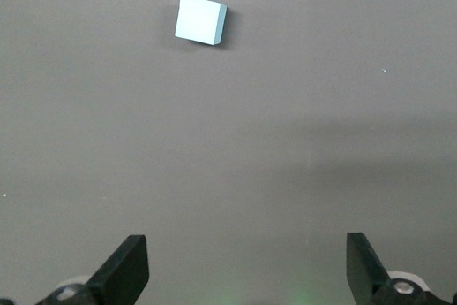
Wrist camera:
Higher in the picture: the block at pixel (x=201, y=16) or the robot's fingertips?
the block at pixel (x=201, y=16)

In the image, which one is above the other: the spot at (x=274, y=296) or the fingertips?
the fingertips

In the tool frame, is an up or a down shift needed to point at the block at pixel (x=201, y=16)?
up

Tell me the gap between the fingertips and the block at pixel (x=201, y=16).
approx 394 mm

